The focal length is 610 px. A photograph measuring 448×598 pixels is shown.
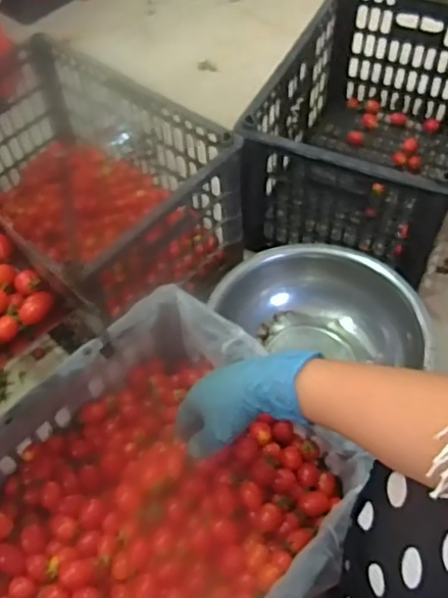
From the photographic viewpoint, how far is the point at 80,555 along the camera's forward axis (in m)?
0.61

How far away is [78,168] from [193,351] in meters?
0.50

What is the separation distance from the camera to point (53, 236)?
3.470 ft

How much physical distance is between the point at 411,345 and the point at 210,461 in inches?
16.73

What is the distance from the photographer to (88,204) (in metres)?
1.03

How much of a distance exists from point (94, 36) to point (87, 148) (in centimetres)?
56.1

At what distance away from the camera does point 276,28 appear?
5.175ft

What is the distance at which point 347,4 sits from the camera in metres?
1.14

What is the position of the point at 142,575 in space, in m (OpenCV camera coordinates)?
(-0.080, 0.269, 0.605)

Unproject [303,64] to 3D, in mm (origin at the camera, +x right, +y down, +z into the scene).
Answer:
(143, -423, 1085)

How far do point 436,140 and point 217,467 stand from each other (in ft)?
2.90

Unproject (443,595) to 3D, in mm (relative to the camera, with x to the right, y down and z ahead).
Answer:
(153, 207, 445)

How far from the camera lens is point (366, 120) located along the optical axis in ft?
4.16

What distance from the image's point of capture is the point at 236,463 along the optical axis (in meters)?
0.65

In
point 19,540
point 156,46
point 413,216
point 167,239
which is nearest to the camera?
point 19,540

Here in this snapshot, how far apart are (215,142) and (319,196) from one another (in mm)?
184

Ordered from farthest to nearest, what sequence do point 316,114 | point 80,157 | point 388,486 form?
point 316,114 > point 80,157 > point 388,486

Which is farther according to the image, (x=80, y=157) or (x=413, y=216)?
(x=80, y=157)

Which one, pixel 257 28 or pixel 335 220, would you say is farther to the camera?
pixel 257 28

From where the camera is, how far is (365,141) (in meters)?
1.24

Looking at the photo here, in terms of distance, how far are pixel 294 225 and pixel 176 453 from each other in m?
0.52

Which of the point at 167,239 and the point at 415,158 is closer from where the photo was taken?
the point at 167,239

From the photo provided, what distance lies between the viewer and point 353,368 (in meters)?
0.48
